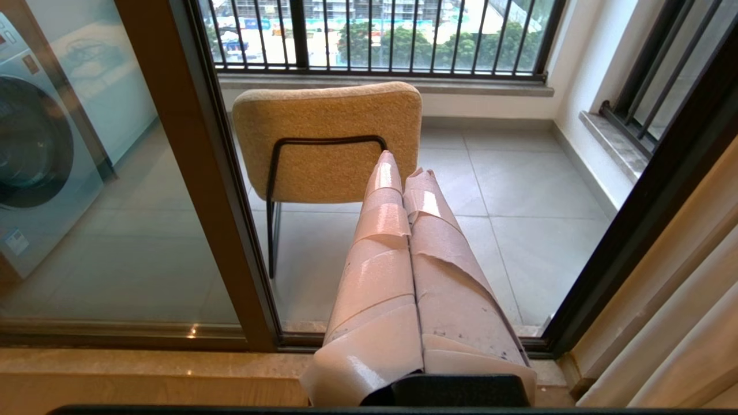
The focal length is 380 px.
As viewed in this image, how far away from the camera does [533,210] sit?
178.2 cm

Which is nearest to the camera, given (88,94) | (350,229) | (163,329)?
(88,94)

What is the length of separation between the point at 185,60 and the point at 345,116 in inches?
18.97

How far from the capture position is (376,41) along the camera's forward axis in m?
2.096

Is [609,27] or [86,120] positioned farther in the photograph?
[609,27]

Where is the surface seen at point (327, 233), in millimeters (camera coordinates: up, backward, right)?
(-73, -1614, -196)

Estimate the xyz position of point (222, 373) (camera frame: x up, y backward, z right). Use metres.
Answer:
(-0.469, -1.103, -0.447)

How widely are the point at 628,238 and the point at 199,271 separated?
3.364 ft

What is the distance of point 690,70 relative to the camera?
4.708ft

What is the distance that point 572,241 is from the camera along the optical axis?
5.407 ft

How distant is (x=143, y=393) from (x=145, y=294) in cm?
30.0

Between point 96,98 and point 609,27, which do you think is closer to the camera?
point 96,98

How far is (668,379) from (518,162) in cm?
145.8

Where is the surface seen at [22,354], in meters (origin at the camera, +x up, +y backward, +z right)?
(-0.421, -1.122, -1.072)

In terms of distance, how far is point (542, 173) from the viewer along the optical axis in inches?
77.87

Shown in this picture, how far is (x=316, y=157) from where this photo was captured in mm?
1084

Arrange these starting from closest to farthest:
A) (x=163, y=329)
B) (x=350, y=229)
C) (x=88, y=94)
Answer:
(x=88, y=94), (x=163, y=329), (x=350, y=229)

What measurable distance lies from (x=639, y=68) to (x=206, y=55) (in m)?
1.898

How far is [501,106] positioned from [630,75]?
64.2cm

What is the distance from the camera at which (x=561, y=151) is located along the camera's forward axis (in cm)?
212.0

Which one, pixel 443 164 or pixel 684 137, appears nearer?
pixel 684 137

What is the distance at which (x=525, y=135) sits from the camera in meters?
2.228

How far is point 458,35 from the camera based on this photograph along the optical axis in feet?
6.782
